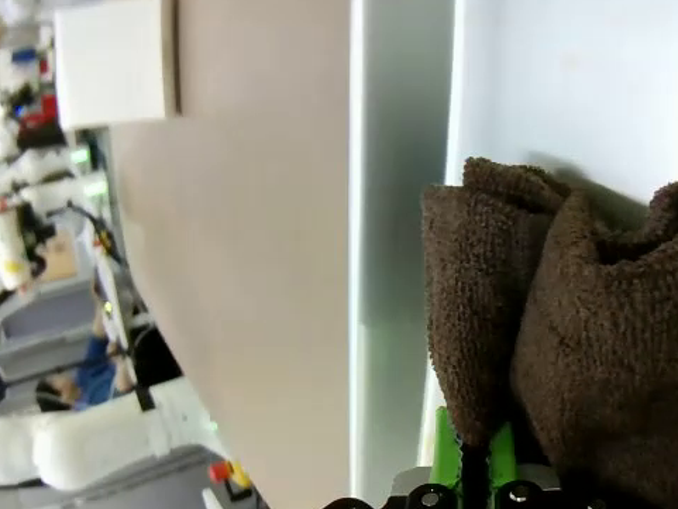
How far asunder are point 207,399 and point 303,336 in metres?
0.309

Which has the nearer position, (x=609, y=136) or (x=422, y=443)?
(x=609, y=136)

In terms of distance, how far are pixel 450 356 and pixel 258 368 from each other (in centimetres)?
24.5

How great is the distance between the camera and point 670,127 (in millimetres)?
90

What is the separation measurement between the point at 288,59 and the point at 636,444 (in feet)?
0.667

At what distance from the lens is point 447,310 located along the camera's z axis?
0.119 metres

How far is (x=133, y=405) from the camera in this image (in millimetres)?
755

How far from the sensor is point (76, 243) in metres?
2.750

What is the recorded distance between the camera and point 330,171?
0.687ft

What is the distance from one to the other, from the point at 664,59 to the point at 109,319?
2.614 m

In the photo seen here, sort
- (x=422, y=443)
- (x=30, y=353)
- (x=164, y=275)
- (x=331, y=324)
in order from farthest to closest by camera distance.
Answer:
(x=30, y=353) > (x=164, y=275) > (x=331, y=324) > (x=422, y=443)

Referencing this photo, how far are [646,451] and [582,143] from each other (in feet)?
0.233

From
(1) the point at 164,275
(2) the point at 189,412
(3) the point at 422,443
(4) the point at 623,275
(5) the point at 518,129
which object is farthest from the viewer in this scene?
(2) the point at 189,412

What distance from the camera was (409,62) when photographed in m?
0.140

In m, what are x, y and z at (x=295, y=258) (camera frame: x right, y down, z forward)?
(-0.022, 0.002, 0.256)

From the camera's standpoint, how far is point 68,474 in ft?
2.128

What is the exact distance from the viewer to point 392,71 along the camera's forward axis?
0.459ft

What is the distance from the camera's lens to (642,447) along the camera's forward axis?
8.7cm

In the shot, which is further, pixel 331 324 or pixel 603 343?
pixel 331 324

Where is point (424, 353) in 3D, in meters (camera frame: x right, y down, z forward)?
(0.031, 0.035, 0.181)

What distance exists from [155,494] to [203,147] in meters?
3.353

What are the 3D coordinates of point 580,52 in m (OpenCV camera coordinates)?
(0.055, -0.048, 0.105)

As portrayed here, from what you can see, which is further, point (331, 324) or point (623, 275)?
point (331, 324)
